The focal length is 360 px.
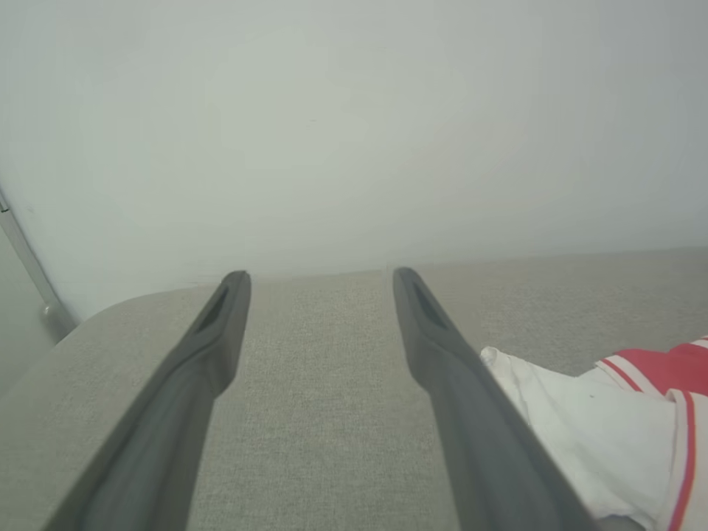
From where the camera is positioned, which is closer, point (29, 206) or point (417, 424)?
point (417, 424)

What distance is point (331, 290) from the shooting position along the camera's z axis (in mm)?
421

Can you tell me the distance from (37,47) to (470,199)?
700 mm

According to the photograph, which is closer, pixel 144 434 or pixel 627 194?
pixel 144 434

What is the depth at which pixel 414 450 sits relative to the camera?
0.758 feet

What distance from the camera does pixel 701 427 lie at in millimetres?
181

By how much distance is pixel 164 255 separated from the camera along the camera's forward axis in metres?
0.642

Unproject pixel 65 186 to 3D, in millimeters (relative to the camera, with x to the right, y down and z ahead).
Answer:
(-494, -134, 577)

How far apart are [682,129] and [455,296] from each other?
0.491 metres

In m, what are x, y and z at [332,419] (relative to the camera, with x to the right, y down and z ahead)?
(-0.015, 0.109, 0.256)

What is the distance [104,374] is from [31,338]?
0.462 m

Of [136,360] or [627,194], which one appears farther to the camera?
[627,194]

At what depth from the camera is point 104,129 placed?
1.752 ft

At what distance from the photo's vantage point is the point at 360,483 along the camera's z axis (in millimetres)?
216

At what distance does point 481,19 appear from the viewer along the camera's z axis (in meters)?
0.475

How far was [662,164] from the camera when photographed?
56.6 cm

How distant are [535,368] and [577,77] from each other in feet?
1.541

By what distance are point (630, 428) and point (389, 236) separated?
0.457 meters

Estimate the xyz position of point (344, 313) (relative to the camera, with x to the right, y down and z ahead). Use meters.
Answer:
(-0.010, 0.049, 0.372)

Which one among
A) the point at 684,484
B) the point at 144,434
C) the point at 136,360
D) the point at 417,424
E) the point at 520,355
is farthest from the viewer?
the point at 136,360

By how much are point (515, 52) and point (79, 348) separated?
2.173ft

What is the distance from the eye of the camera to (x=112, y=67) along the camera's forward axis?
0.493 meters

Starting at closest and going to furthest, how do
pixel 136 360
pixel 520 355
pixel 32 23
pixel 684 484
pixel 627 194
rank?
pixel 684 484, pixel 520 355, pixel 136 360, pixel 32 23, pixel 627 194
